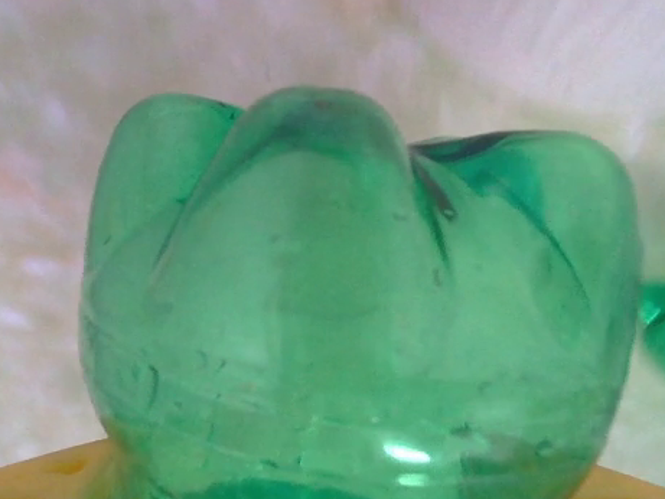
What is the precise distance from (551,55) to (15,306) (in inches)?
9.52

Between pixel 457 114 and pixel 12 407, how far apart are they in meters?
0.234

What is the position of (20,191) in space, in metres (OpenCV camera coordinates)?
(-0.140, -0.026, 0.244)

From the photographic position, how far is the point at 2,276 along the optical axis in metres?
0.237

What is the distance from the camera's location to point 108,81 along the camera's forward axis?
0.840ft

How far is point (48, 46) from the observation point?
0.257 metres

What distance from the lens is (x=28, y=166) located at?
0.246m

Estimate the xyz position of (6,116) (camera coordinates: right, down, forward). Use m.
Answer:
(-0.150, -0.062, 0.250)

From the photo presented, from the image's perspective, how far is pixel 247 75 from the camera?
26.1 centimetres

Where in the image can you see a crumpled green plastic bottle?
(364, 342)

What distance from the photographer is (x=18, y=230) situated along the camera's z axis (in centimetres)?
24.1

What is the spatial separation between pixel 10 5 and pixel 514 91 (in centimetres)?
23.9

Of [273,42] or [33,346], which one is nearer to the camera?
[33,346]

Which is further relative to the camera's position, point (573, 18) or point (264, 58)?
point (264, 58)

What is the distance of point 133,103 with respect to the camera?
255 mm

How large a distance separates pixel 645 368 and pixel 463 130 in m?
0.129

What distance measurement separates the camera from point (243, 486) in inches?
2.75

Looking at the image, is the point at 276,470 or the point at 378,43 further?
the point at 378,43
